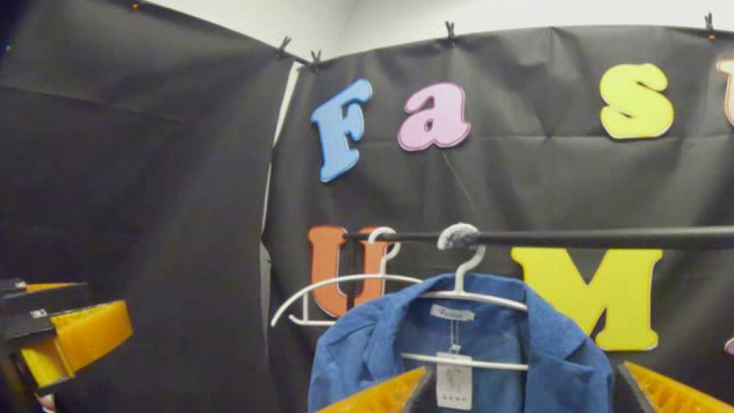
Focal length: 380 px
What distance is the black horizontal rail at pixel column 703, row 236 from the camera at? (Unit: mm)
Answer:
Roughly 166mm.
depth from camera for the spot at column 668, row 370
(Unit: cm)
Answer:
53.8cm or so.
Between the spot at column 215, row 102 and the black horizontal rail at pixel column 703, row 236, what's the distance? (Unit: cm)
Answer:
Approximately 122.9cm.
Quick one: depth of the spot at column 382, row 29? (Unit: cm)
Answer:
180.6cm or so.
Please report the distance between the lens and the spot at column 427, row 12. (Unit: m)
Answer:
It's roughly 1.675m from the lens.
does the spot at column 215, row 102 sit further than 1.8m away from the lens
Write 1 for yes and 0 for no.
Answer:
0
